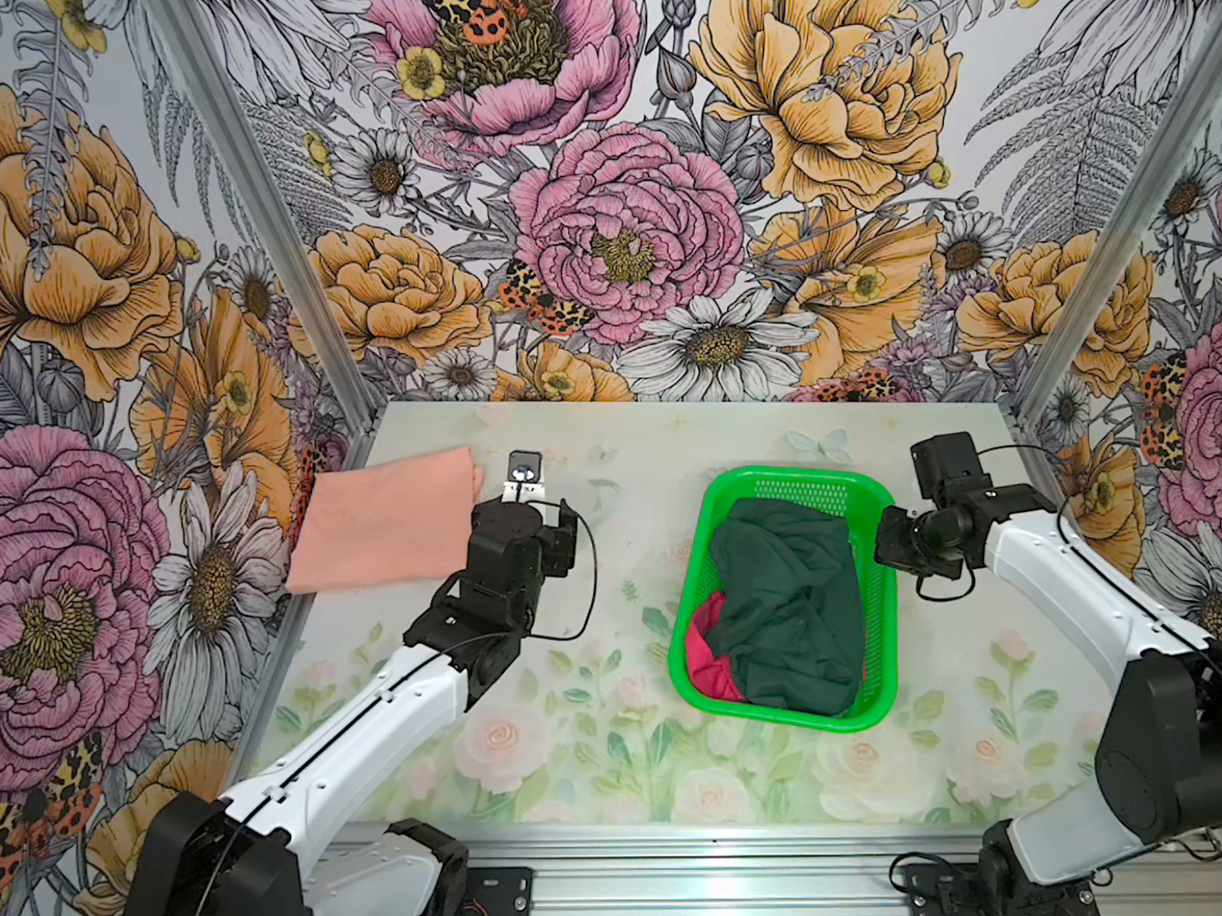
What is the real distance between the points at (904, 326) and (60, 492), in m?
1.10
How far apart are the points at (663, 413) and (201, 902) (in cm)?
96.5
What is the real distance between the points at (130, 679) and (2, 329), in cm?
36.7
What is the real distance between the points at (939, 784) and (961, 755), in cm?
4.6
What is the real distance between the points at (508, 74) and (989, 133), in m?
0.62
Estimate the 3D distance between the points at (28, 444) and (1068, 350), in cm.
135.1
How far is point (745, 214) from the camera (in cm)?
99.5
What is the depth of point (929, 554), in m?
0.77
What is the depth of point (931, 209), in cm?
98.9
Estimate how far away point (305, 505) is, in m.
1.08
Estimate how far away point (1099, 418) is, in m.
1.09
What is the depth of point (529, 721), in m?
0.89
